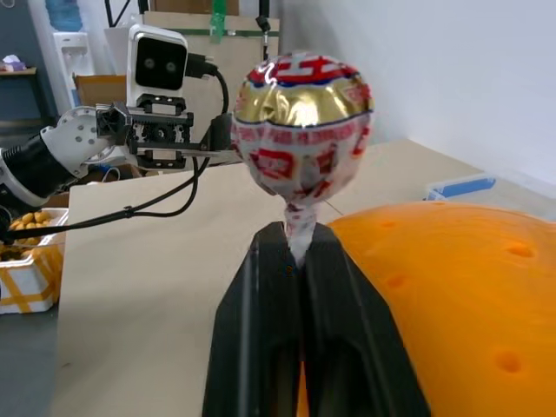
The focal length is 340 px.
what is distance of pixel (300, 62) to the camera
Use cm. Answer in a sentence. Pixel (300, 62) has a depth from the camera of 7.0 cm.
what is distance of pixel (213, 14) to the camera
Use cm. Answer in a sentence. Pixel (213, 14) has a depth from the camera of 99.6 cm.
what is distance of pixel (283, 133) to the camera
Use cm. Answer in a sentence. Pixel (283, 133) has a depth from the camera of 6.5 cm.
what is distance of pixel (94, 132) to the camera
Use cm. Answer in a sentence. Pixel (94, 132) has a depth from the camera of 31.4 cm.
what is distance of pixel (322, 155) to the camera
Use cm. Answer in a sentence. Pixel (322, 155) has a depth from the camera of 6.6 cm.
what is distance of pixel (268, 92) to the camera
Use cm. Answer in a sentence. Pixel (268, 92) has a depth from the camera of 6.8 cm.
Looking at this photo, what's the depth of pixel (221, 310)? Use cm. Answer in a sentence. Pixel (221, 310) is at a depth of 6.4 cm.
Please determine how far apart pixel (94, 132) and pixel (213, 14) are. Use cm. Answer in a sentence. The segment joining pixel (94, 132) and pixel (213, 14) has a length of 84.5 cm.
